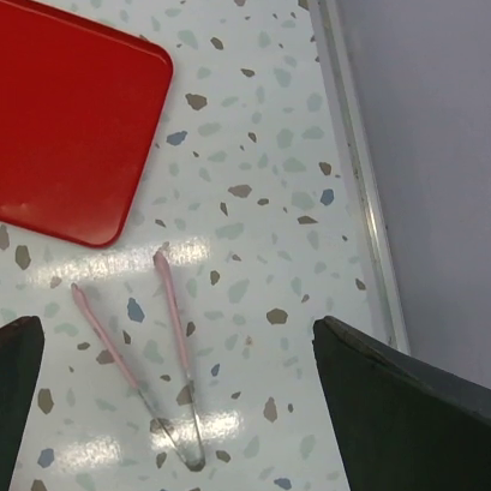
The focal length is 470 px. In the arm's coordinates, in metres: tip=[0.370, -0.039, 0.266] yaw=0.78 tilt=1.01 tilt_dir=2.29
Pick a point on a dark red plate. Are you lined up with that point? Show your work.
Dark red plate: pixel (33, 135)
Spot straight below the gripper: (146, 330)
Offset right in the picture ≈ -0.098 m
Offset up in the picture ≈ 0.162 m
Picture right, in the arm's axes = (cos(yaw), sin(yaw)) = (cos(0.78), sin(0.78)) = (0.711, 0.703)
Picture up, in the arm's axes = (-sin(yaw), cos(yaw)) = (-0.703, 0.711)
Move = offset right × picture right + offset up × picture up = -0.098 × (0.711, 0.703) + 0.162 × (-0.703, 0.711) = (-0.184, 0.046) m
Goal = tip + move = (0.370, -0.039) + (-0.184, 0.046) = (0.186, 0.007) m
Distance to move = √((-0.184)² + 0.046²) = 0.190 m
Lined up (within 0.02 m)? 0.190 ≥ 0.02, so no
